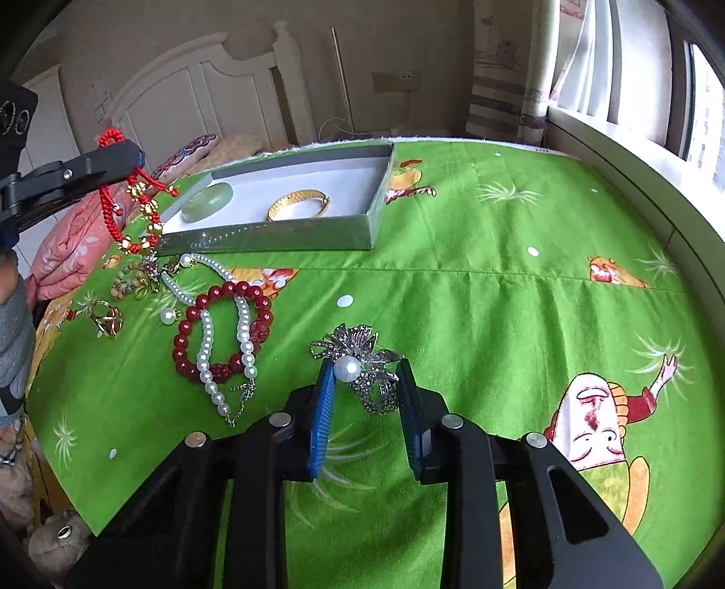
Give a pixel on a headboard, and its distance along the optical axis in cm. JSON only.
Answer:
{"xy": [190, 95], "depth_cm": 82.7}

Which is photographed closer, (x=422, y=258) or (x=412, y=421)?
(x=412, y=421)

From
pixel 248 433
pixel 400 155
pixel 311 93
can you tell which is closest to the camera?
pixel 248 433

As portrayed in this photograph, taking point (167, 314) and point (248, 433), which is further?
point (167, 314)

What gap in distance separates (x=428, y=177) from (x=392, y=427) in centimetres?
26.0

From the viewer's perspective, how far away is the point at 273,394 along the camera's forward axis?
140 millimetres

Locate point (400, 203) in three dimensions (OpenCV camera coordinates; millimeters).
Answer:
(33, -89, 247)

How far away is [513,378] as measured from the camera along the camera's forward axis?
0.124 metres

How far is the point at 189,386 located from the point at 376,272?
14.8 centimetres

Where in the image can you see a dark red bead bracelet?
[222, 326]

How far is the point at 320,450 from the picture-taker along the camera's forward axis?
0.071 m

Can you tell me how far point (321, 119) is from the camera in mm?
944

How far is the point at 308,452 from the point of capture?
0.220 feet

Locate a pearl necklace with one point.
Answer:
(209, 345)

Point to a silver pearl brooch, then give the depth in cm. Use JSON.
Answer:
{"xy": [358, 363], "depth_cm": 11.0}

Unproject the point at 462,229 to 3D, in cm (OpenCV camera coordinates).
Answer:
(7.9, -5.7, 21.0)

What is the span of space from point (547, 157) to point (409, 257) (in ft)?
1.076

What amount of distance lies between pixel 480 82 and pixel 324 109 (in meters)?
0.624

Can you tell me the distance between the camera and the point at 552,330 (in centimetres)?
13.7

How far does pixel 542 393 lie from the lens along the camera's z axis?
11.6 cm

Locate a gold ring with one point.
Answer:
(108, 320)

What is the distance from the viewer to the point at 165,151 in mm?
1049
